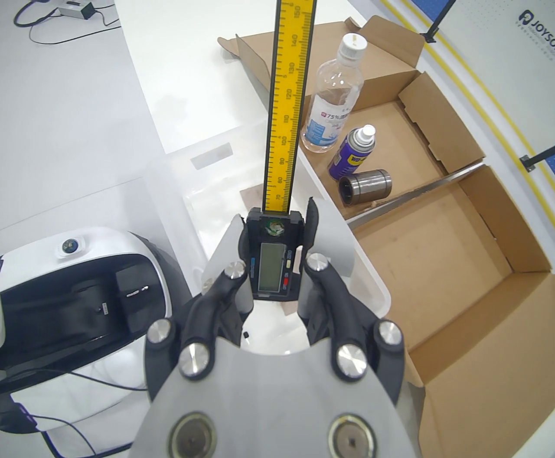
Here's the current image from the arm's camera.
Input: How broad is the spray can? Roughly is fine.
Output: The spray can is roughly 42 mm across.
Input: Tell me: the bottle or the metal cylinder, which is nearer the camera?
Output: Of the two, the bottle and the metal cylinder, the one nearest the camera is the bottle.
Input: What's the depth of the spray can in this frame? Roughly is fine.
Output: The z-distance from the camera to the spray can is 302 mm.
